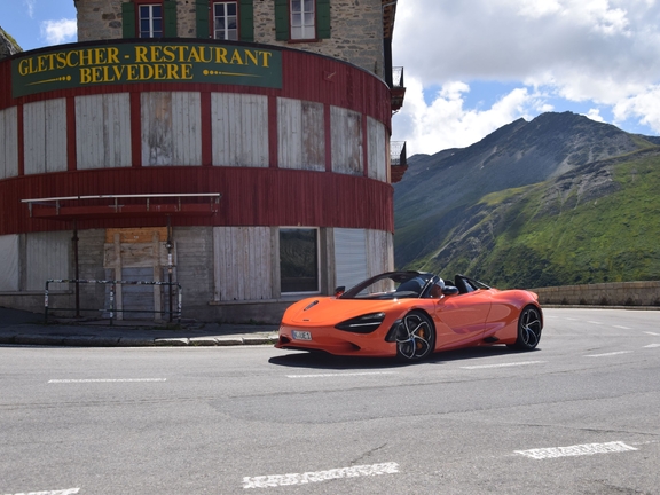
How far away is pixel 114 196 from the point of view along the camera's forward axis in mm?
16282

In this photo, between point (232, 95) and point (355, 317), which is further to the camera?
point (232, 95)

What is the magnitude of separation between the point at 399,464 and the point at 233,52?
1520 cm

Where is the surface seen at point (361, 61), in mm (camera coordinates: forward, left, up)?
(27223, -1152, 6807)

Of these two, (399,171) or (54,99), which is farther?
(399,171)

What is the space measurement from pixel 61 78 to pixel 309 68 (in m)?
6.17

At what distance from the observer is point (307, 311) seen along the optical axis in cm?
1034

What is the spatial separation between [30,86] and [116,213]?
4.62m

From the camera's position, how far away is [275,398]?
22.8 ft

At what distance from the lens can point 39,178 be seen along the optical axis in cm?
1831

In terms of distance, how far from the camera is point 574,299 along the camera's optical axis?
37.9 metres

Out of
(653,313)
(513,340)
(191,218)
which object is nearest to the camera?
(513,340)

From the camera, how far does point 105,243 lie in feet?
57.8

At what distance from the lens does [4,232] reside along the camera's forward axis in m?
19.0

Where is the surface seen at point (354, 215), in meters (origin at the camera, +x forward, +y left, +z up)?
(20.08, -0.66, 0.85)

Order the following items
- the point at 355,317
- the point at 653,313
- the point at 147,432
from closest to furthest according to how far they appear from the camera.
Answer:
the point at 147,432, the point at 355,317, the point at 653,313

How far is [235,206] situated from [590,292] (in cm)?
2352

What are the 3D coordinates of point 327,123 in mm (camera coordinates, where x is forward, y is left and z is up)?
(19594, 76, 3272)

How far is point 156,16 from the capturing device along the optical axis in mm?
26825

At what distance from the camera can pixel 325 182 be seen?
63.6 ft

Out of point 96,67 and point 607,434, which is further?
point 96,67

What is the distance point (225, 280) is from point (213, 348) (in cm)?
523

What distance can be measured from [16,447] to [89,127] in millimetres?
14133
